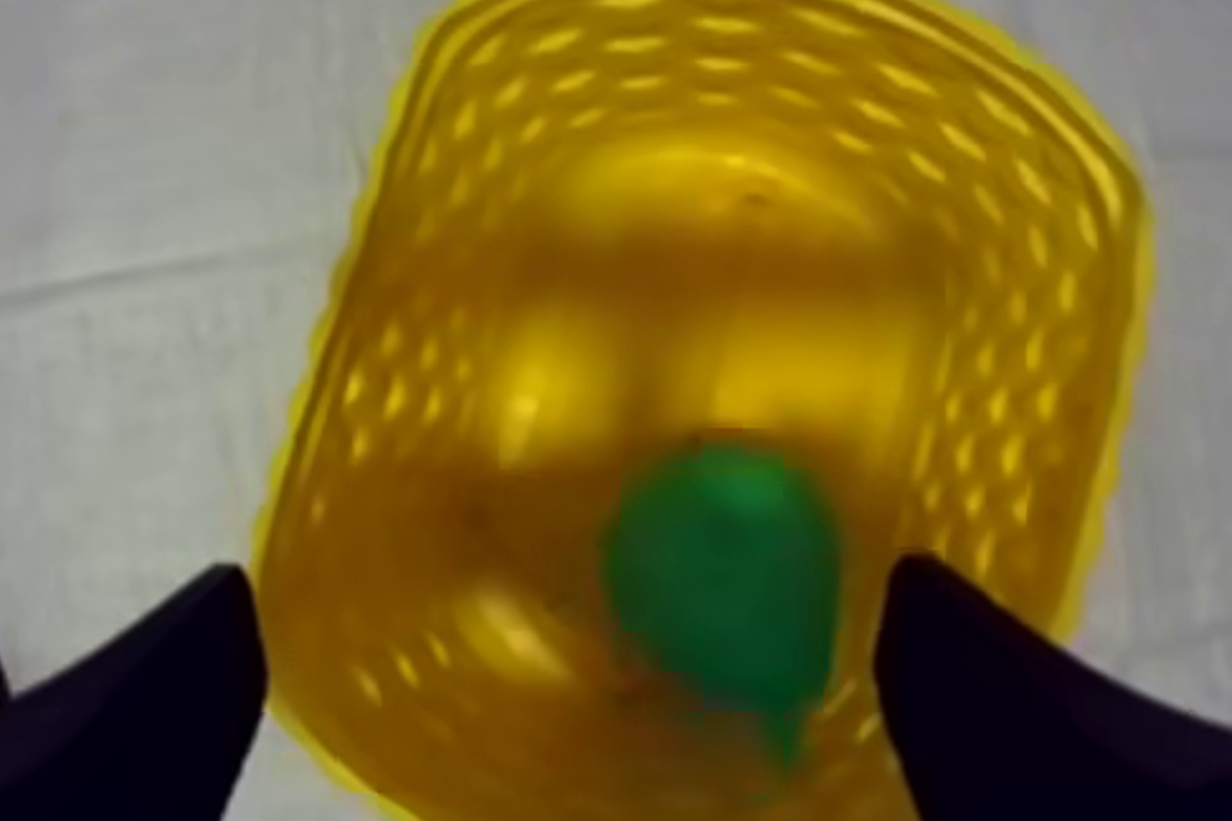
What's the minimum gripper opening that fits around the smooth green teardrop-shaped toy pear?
72 mm.
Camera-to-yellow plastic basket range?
236 mm.
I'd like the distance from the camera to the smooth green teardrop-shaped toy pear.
246 mm.
